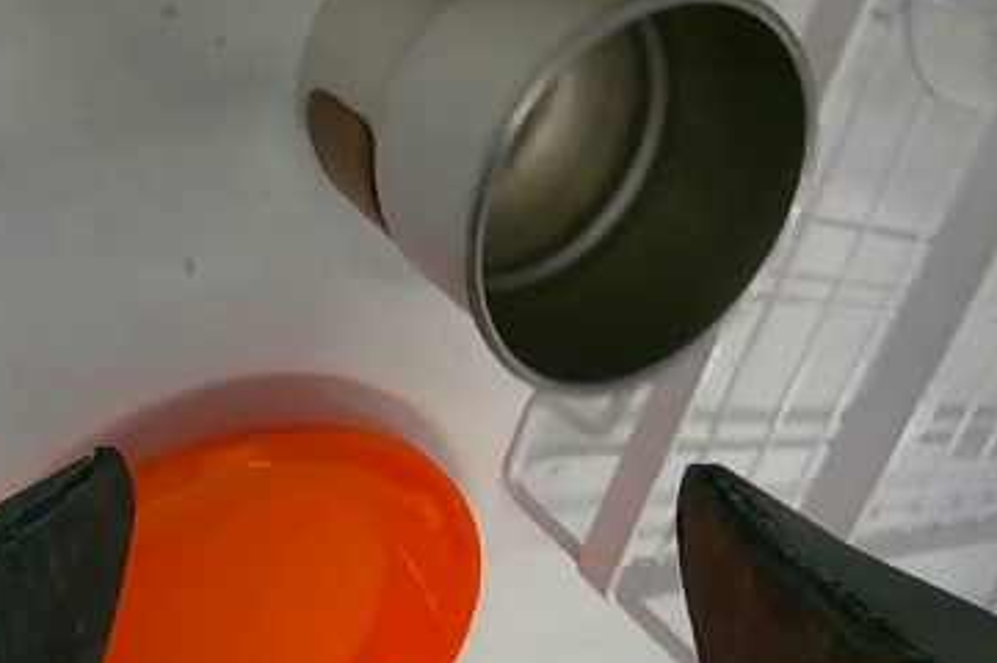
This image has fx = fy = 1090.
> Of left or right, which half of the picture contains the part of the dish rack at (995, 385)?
Right.
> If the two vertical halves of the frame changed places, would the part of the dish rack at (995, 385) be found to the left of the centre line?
Yes.
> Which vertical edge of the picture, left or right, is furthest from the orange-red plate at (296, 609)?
Right.
